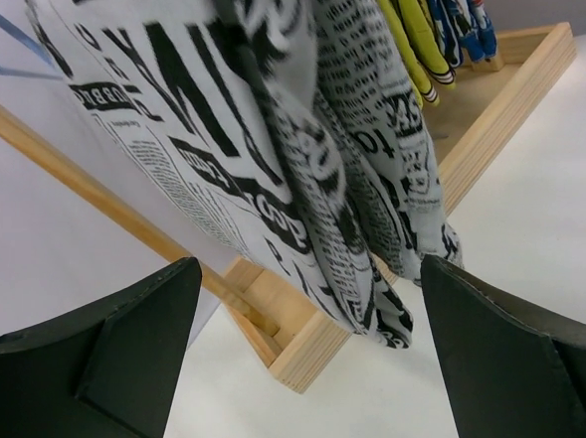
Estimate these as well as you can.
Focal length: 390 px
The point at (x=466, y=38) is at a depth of 44.8 centimetres.
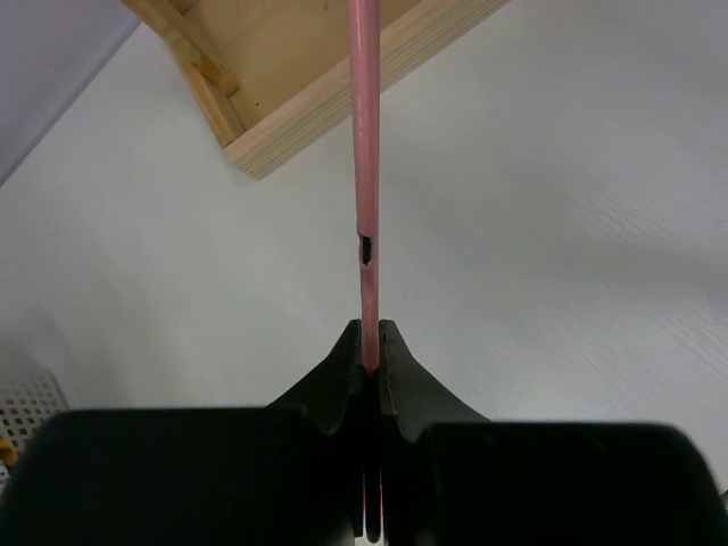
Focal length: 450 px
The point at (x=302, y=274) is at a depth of 41.0 centimetres.
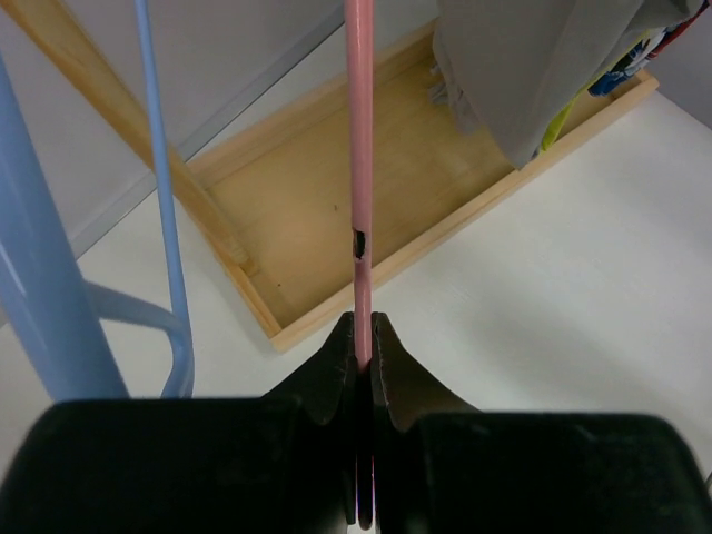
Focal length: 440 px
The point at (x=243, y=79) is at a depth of 56.0 centimetres.
